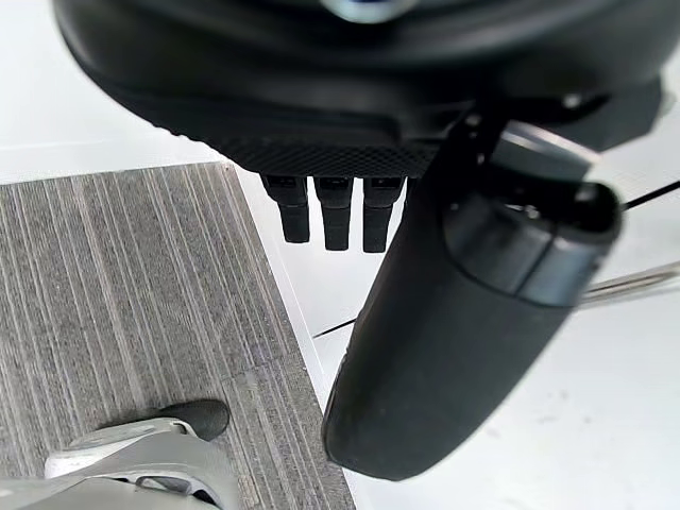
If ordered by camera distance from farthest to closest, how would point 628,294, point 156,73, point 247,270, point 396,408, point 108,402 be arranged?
point 247,270 → point 108,402 → point 628,294 → point 396,408 → point 156,73

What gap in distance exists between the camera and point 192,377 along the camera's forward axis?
559 mm

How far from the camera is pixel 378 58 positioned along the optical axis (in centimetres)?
4.2

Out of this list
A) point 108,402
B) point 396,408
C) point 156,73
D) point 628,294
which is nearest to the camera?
point 156,73

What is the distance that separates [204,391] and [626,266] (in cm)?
61.2

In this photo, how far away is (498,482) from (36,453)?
627 mm

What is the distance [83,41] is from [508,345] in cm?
8.0

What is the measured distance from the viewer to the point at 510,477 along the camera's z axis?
0.225 m

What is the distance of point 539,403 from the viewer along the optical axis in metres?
0.190

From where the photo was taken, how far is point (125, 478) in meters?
0.186

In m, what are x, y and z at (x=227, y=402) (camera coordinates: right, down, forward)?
(-0.230, 0.239, 0.569)

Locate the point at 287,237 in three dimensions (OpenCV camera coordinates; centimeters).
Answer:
(-3.3, -1.6, 15.3)

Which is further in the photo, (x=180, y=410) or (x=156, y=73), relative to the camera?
(x=180, y=410)

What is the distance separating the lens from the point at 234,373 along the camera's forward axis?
0.586m

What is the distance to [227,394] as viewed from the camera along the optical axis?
573 millimetres

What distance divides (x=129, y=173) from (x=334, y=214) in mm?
659

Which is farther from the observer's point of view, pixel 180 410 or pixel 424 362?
pixel 180 410

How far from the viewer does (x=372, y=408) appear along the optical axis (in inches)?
2.79

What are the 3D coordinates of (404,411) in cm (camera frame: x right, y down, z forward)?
(1.0, 3.1, 6.8)

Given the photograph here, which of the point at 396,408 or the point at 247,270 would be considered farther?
the point at 247,270

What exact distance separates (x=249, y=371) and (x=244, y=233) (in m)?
0.281

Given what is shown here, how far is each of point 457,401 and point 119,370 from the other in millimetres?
630

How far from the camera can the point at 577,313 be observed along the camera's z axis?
158mm
